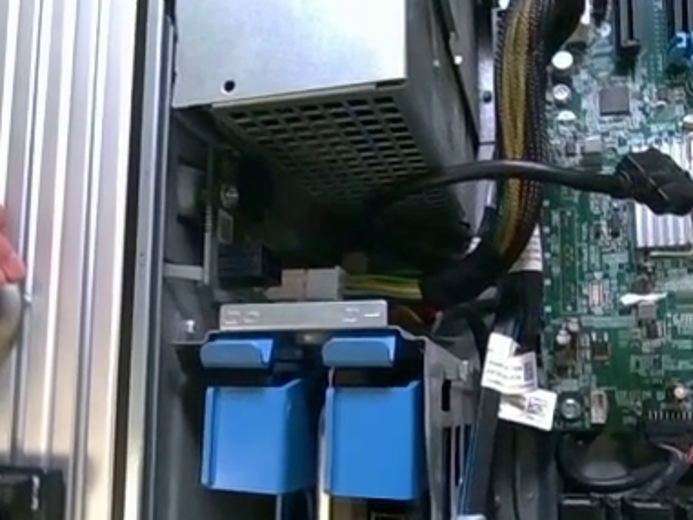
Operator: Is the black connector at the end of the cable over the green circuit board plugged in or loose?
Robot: The connector looks loose, lying over the board.
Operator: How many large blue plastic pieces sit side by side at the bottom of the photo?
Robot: Two
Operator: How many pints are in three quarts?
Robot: Six pints
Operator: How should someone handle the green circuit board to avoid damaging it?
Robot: Switch off the power, ground yourself against static, and hold the board only by its edges.
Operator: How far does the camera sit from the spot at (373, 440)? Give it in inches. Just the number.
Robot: 6.6
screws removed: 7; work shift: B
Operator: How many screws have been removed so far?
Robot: Seven screws have been removed so far.
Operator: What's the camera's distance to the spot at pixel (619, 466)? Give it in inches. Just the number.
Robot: 11.0
